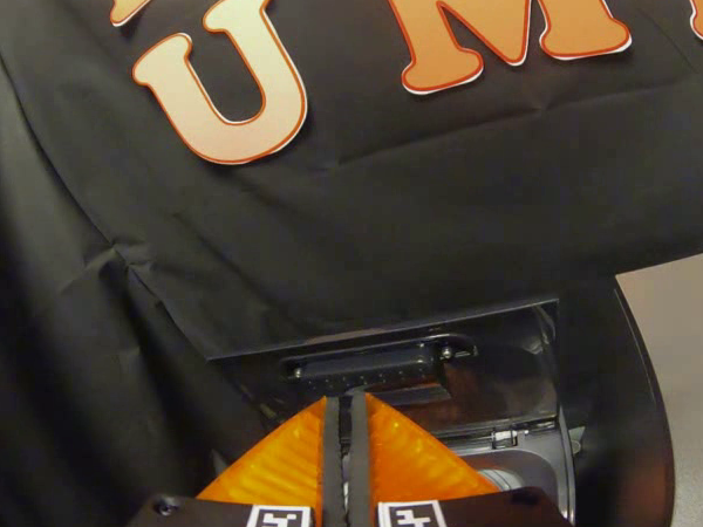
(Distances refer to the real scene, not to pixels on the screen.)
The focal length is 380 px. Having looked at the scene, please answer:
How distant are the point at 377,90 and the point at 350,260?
1.209 ft

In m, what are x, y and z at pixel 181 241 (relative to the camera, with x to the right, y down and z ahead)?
(-0.377, -0.050, 0.777)

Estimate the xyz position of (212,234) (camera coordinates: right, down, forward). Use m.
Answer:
(-0.296, -0.067, 0.767)

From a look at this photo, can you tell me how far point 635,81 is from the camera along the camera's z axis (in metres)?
0.385

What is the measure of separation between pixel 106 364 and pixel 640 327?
92.3 centimetres

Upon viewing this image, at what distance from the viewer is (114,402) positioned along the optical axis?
68.3 cm

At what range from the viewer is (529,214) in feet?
1.929

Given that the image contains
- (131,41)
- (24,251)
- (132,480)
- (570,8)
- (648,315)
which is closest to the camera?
(648,315)

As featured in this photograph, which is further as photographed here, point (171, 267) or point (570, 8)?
point (171, 267)

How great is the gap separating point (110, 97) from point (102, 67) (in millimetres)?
84

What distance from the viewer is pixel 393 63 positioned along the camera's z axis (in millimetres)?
469

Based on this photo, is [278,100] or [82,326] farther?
[82,326]

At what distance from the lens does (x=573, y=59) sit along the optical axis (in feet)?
1.303

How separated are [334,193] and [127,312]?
1.900 feet

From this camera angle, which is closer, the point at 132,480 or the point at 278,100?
the point at 278,100

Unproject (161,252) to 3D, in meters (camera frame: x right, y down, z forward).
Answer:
(-0.427, -0.023, 0.773)

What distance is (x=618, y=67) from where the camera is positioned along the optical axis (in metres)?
0.381

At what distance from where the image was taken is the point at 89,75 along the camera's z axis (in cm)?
55.3

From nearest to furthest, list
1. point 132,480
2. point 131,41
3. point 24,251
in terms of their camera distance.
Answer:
1. point 131,41
2. point 24,251
3. point 132,480

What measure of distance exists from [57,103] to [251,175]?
539 millimetres

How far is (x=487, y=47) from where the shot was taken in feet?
1.383

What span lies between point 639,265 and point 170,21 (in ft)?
3.388

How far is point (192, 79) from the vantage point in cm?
53.7
